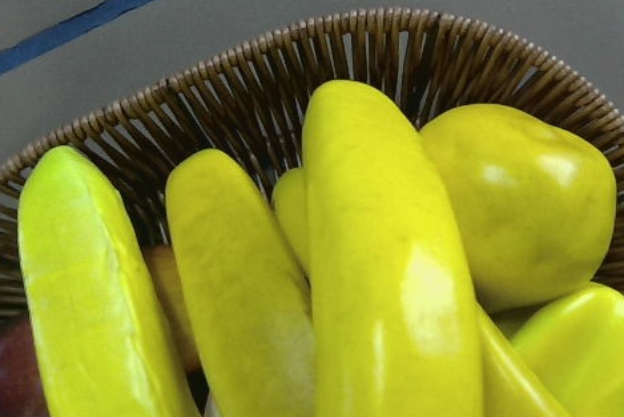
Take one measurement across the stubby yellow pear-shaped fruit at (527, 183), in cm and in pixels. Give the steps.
Physical size ≈ 6.7 cm
Edges: (499, 106), (566, 291)
Apparent size = √((566 − 499)² + (291 − 106)²) = 197 px
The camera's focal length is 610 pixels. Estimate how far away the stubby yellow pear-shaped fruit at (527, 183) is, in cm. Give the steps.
Depth = focal length × physical size / apparent size = 610 × 6.7 / 197 = 20.7 cm
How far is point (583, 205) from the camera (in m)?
0.20
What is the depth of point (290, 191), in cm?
22.4
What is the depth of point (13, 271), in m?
0.26
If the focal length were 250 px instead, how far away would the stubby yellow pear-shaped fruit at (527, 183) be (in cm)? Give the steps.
Depth = focal length × physical size / apparent size = 250 × 6.7 / 197 = 8.5 cm
